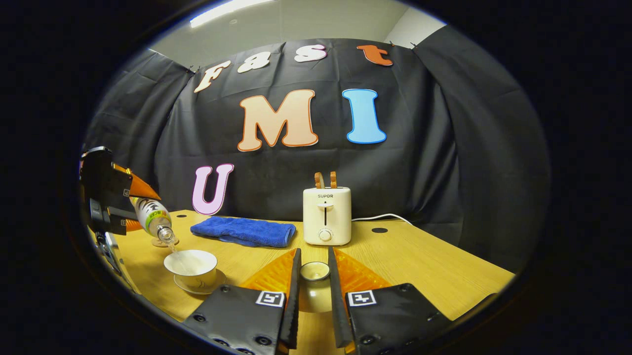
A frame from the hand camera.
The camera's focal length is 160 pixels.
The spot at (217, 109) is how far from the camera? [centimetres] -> Estimated at 73.3 centimetres.
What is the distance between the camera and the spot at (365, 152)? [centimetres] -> Around 64.9 centimetres.
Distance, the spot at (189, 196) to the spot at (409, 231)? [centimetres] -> Just about 118.1 centimetres.
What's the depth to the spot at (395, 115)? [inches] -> Estimated at 23.7 inches.
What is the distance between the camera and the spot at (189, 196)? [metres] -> Looks like 0.768 metres.
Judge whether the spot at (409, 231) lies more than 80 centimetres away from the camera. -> no
